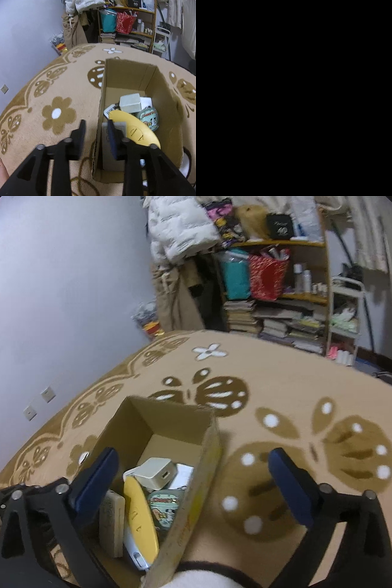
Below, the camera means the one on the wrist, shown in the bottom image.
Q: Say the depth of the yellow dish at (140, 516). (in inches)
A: About 7.6 in from the camera.
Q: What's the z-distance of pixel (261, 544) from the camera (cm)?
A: Depth: 17.4 cm.
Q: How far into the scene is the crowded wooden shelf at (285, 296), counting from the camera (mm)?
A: Estimated at 865 mm.
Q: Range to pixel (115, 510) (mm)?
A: Somewhere near 191 mm.
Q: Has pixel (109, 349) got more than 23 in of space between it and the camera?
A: Yes
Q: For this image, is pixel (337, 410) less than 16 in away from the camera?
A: Yes
